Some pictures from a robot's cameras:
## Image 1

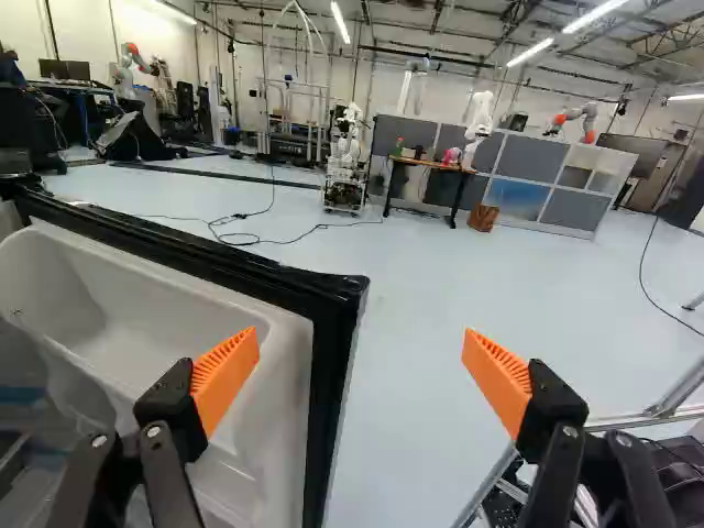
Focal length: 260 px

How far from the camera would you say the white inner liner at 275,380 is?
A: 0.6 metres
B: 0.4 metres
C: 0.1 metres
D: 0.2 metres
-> D: 0.2 metres
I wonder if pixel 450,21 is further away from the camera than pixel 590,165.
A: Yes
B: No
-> A: Yes
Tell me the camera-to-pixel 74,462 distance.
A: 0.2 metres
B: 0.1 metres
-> B: 0.1 metres
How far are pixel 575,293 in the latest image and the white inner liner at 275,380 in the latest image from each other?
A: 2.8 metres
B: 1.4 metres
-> A: 2.8 metres
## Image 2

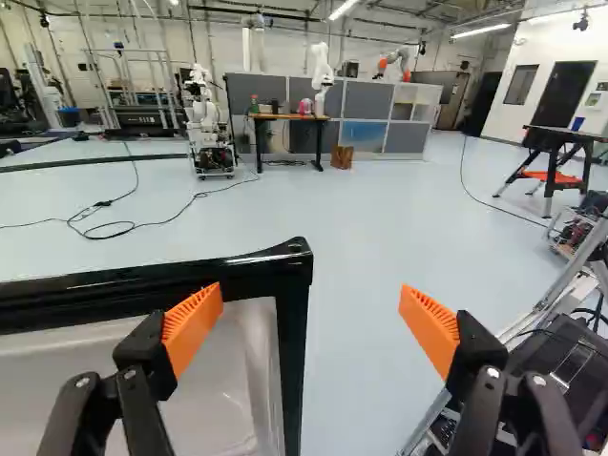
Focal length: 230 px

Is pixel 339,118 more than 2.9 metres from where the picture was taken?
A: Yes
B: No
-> A: Yes
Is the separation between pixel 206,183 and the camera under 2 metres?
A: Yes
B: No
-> B: No
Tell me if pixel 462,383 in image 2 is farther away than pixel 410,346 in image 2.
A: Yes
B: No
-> B: No
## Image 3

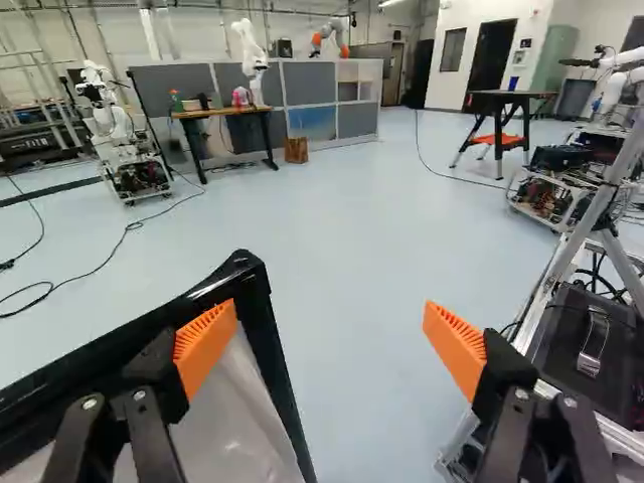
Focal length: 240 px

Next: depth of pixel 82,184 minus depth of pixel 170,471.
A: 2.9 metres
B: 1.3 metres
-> A: 2.9 metres
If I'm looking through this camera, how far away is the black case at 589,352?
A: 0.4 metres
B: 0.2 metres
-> A: 0.4 metres
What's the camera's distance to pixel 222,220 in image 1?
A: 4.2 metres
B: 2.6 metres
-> B: 2.6 metres
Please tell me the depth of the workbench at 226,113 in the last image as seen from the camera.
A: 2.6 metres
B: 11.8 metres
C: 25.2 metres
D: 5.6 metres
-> A: 2.6 metres
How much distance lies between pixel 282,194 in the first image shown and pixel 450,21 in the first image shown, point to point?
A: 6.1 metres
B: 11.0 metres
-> A: 6.1 metres
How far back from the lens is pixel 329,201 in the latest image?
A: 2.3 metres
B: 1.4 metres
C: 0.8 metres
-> A: 2.3 metres
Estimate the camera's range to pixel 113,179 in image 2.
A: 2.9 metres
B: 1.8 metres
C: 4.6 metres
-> A: 2.9 metres
